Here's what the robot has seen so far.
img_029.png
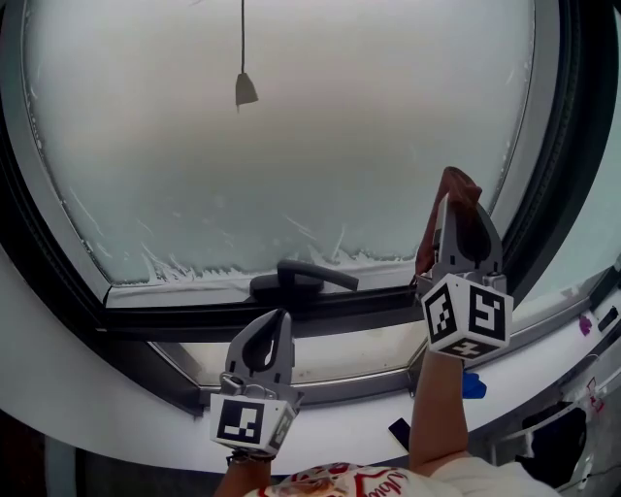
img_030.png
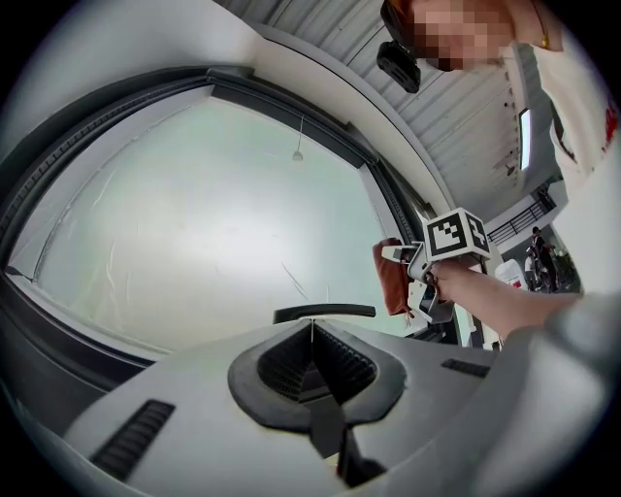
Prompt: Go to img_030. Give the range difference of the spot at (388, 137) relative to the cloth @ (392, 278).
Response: About 33.7 in

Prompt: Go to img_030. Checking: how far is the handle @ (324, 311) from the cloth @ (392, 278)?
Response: About 7.7 in

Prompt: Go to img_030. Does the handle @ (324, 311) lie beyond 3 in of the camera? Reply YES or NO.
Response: YES

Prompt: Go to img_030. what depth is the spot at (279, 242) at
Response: About 9.7 in

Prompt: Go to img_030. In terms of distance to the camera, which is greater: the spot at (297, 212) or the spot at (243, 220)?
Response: The spot at (297, 212)

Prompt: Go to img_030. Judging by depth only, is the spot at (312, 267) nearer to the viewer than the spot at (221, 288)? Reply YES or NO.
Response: NO

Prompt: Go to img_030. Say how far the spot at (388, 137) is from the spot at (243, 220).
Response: About 63.9 in

